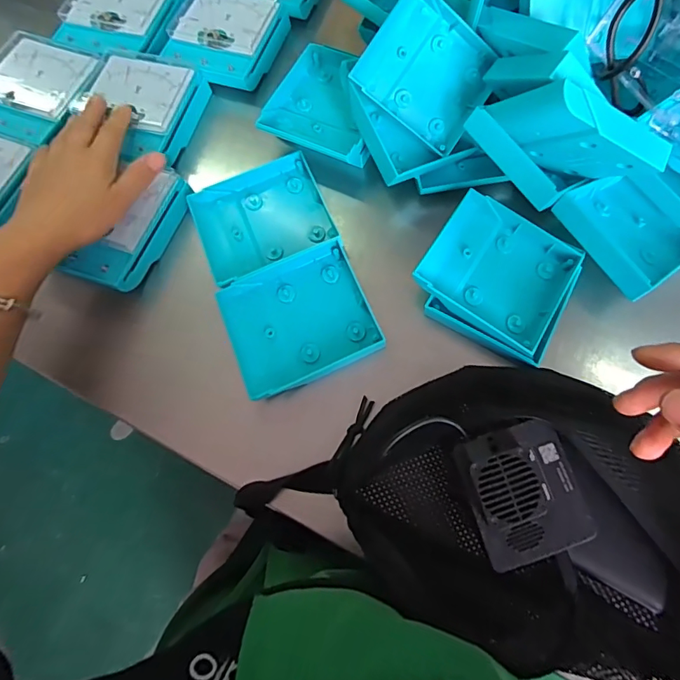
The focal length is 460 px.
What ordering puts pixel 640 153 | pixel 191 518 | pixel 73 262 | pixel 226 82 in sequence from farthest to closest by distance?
pixel 191 518 > pixel 226 82 > pixel 73 262 > pixel 640 153

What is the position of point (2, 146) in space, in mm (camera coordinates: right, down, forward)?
(-312, -189, 453)

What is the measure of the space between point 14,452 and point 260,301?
104.5cm

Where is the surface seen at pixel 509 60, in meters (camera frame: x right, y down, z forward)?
(0.147, -0.242, 0.346)

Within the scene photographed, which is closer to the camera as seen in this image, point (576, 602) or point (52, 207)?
point (576, 602)

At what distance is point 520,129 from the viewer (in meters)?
0.344

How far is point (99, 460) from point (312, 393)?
0.949 meters

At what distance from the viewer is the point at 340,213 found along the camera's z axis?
0.439 metres

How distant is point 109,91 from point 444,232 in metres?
0.361

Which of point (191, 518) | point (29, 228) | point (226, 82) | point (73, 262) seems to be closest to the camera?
point (29, 228)

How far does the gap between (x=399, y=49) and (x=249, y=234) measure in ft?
0.707

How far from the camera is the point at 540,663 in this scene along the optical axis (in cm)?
29.9

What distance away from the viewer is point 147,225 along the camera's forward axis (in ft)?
1.379

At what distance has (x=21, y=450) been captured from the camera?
1208 millimetres

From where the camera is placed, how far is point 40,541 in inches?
44.75

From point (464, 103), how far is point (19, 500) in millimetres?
1215

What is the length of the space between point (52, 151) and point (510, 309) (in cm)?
41.9

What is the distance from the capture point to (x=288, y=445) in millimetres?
400

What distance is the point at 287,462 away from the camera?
39.4 centimetres

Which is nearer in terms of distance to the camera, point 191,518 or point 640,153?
point 640,153

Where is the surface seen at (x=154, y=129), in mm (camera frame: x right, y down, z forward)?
(-175, -208, 442)

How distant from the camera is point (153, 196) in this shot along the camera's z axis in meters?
0.417

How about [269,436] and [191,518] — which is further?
[191,518]
